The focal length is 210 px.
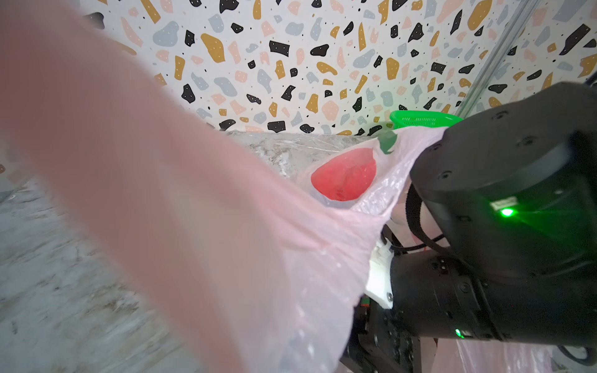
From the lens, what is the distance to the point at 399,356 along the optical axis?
145mm

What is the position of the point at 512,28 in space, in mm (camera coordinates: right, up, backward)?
(625, 452, -600)

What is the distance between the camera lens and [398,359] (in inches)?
5.64

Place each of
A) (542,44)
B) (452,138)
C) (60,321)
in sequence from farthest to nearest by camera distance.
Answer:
1. (542,44)
2. (60,321)
3. (452,138)

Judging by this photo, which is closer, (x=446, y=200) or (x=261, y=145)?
(x=446, y=200)

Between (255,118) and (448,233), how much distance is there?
60.7 cm

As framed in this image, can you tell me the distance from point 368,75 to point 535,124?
0.636 m

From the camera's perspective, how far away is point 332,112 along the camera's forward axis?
66.9cm

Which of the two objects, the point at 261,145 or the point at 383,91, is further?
the point at 383,91

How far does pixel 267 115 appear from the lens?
63.0 centimetres

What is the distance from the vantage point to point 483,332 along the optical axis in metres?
0.122

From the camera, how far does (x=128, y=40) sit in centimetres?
45.6

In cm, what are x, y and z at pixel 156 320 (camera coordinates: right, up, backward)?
(-16.4, -13.7, -24.6)

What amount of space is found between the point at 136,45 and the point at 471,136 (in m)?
0.638

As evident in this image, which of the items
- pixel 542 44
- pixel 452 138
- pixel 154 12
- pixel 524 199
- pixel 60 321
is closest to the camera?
pixel 524 199

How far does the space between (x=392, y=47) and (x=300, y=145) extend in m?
0.361

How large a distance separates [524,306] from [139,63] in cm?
70.1

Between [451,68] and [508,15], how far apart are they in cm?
16.5

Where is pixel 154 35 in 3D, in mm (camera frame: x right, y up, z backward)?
(-310, 334, -462)

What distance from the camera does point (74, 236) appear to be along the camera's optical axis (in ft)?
1.009

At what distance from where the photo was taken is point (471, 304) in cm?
12.2

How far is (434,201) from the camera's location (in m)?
0.095

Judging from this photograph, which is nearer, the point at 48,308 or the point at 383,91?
the point at 48,308
